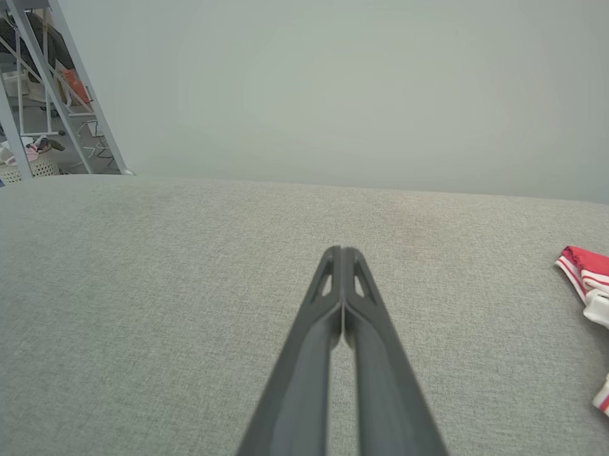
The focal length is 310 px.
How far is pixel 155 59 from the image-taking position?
2.173 ft

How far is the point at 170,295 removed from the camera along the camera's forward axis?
29.4 centimetres

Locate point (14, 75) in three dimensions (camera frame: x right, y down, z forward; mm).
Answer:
(-1966, -1041, 2174)

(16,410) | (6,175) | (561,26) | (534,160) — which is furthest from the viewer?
(6,175)

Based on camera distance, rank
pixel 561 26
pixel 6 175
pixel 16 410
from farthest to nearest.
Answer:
pixel 6 175 > pixel 561 26 > pixel 16 410

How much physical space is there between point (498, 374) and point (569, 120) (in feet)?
1.659

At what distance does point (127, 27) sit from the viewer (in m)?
0.640

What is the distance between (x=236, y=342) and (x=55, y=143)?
1727 millimetres

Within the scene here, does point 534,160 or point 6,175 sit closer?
point 534,160

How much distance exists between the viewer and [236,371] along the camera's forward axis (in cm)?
22.9

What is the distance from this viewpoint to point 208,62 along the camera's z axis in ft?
2.063

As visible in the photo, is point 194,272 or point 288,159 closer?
point 194,272

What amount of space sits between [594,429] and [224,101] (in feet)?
2.364

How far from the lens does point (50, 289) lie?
1.040 feet

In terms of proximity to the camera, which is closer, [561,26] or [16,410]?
[16,410]

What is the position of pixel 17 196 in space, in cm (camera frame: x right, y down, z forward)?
(-45.6, -5.1, 51.8)

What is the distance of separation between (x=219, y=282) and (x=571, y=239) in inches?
15.02

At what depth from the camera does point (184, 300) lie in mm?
287

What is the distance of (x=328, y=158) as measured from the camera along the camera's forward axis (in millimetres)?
665

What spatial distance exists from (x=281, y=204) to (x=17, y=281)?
0.290m

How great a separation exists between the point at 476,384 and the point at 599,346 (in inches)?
4.30

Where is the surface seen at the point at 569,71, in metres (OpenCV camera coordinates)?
(0.416, -0.248, 0.445)

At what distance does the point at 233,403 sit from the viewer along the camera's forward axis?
0.212 metres
